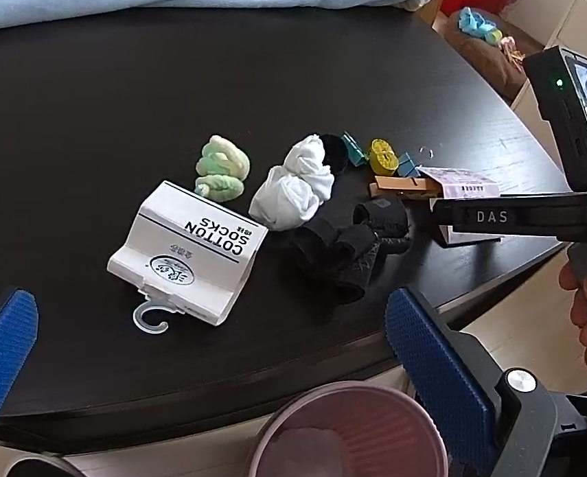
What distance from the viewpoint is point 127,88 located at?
1.041ft

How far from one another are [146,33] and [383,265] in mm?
312

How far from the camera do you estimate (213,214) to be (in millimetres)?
229

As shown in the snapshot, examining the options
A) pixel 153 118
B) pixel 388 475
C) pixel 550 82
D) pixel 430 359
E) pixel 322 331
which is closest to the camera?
pixel 430 359

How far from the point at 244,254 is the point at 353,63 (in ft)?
0.94

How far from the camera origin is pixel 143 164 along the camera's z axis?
279mm

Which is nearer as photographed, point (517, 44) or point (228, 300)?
point (228, 300)

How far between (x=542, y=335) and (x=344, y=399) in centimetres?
56.5

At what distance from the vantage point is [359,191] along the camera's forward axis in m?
0.31

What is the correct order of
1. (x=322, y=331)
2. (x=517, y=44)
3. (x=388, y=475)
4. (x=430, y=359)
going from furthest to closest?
(x=517, y=44)
(x=388, y=475)
(x=322, y=331)
(x=430, y=359)

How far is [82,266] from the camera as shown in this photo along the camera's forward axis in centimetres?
22.8

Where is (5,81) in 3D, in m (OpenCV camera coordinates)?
(-0.251, -0.134, 0.289)

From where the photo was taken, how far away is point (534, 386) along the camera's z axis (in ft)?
0.25

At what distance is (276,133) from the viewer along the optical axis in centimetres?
32.7

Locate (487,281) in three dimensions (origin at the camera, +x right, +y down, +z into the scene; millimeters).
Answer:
(148, 36, 297)

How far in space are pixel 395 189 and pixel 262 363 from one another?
6.25 inches

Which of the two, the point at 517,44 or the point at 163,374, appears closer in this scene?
the point at 163,374

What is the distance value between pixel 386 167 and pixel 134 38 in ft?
0.88

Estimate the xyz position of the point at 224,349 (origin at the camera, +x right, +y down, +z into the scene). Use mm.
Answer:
(-36, 62, 225)

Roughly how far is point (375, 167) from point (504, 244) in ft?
0.42

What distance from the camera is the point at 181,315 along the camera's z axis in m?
0.23

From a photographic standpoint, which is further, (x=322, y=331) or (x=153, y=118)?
(x=153, y=118)

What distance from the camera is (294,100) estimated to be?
355 mm
